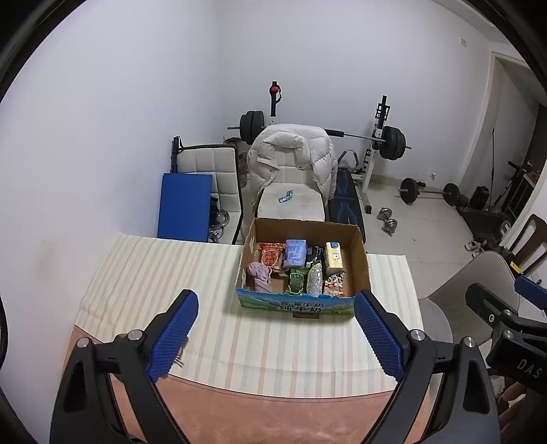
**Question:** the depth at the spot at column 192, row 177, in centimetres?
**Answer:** roughly 109.4 cm

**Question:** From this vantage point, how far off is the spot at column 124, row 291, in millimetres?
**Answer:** roughly 573 mm

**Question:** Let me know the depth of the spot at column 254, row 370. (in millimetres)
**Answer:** roughly 443 mm

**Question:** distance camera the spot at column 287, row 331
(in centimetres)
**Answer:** roughly 52.1 cm

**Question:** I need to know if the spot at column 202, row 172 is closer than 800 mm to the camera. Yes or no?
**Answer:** no

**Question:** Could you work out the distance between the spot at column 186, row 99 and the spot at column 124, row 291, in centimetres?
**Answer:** roughly 117.0 cm

